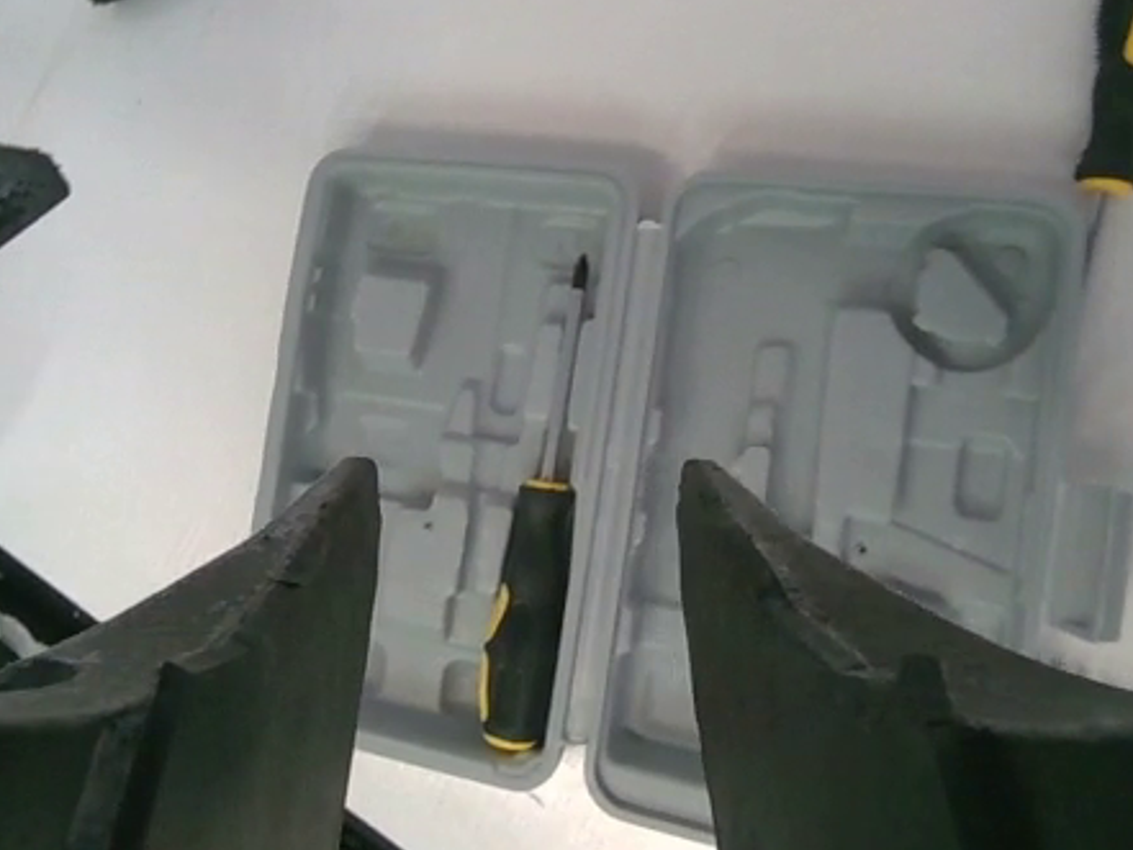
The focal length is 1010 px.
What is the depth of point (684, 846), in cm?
31.8
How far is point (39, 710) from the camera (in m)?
0.06
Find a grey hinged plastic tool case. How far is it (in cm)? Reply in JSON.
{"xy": [802, 332], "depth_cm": 31.6}
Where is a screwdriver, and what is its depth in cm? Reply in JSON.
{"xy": [527, 609], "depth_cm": 31.3}
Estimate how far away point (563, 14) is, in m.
0.36
